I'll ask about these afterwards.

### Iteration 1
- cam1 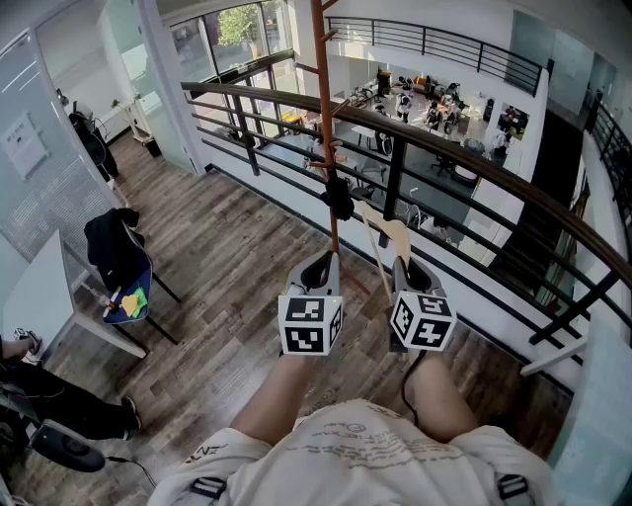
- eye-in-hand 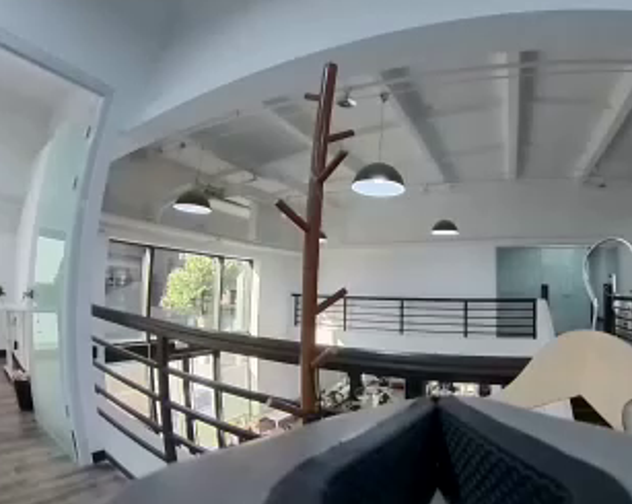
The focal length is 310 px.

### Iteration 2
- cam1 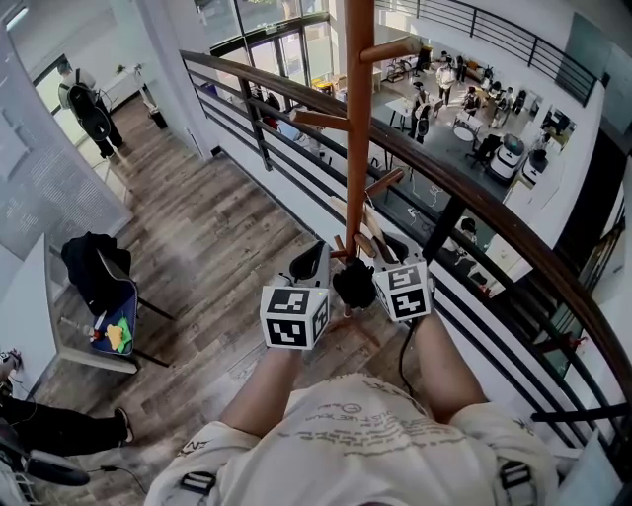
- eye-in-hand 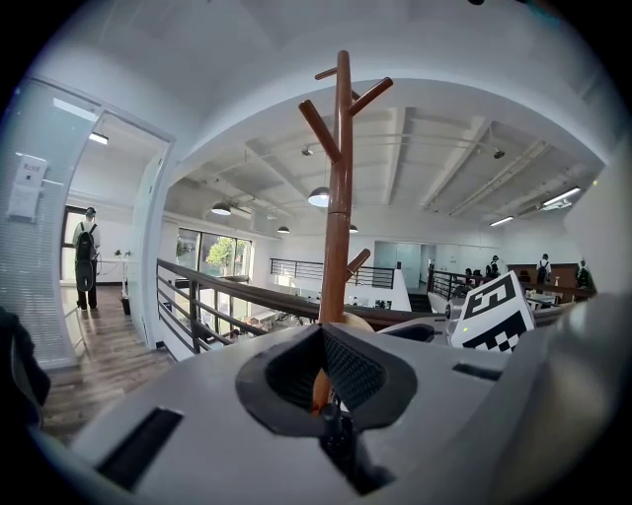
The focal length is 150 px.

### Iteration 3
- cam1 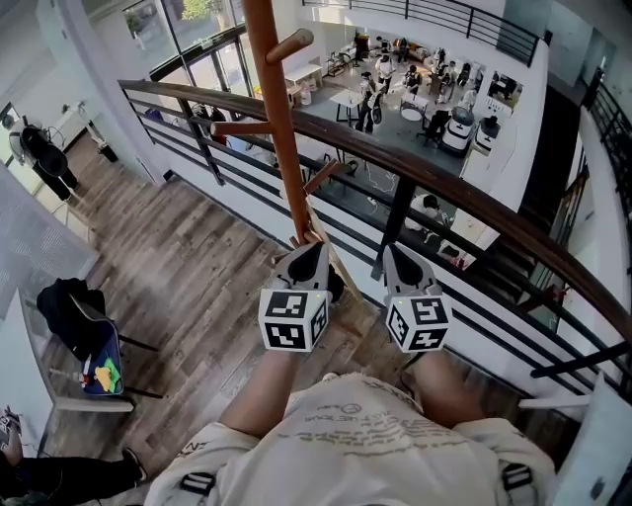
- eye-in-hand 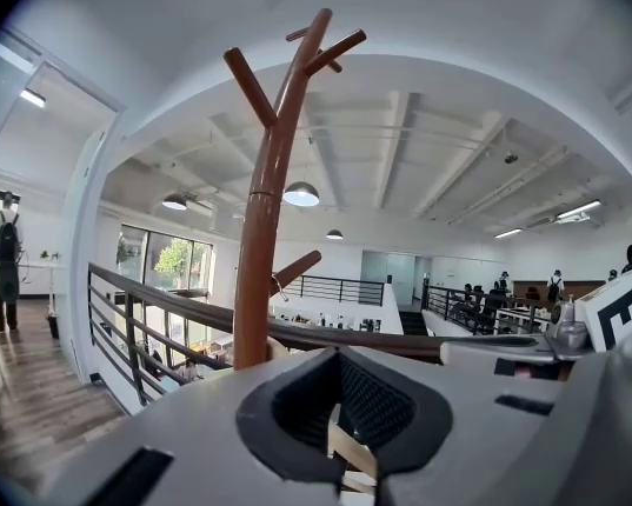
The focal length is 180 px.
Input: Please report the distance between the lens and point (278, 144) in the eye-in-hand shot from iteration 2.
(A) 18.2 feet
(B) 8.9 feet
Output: B
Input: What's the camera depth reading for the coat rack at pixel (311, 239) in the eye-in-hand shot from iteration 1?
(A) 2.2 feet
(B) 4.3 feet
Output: A
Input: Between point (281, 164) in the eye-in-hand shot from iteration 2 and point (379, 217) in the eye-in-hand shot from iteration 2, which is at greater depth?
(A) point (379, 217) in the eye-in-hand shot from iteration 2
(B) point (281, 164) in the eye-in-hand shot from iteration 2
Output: A
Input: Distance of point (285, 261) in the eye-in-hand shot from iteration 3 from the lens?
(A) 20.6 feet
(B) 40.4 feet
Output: A
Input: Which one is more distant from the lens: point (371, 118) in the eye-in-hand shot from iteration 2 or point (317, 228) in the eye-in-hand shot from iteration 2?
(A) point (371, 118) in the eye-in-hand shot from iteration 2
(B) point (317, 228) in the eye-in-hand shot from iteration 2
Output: B
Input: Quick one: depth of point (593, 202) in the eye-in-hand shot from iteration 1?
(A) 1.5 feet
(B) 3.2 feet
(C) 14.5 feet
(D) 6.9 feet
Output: C
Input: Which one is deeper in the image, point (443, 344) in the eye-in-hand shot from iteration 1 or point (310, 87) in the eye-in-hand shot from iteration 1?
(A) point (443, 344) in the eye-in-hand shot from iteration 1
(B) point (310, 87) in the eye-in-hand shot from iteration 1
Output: A
